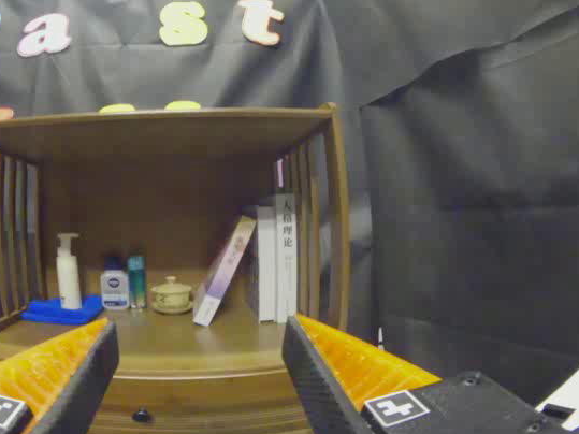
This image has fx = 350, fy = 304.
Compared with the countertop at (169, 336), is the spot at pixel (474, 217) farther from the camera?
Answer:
yes
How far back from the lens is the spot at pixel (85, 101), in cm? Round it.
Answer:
104 centimetres
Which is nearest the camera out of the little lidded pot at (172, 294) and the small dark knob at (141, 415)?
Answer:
the small dark knob
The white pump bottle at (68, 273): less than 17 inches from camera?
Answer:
no
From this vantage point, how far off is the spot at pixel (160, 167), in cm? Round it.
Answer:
75 centimetres
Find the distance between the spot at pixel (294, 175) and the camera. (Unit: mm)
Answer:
650 millimetres
